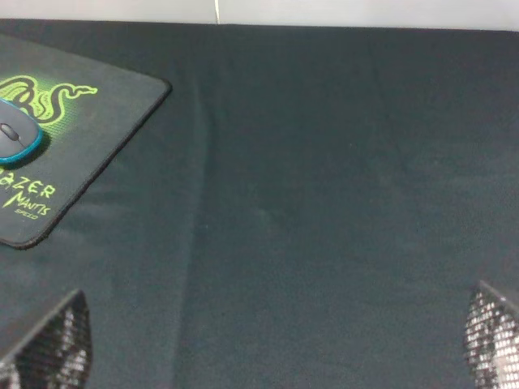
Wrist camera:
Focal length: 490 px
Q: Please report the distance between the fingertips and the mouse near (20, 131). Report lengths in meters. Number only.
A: 0.438
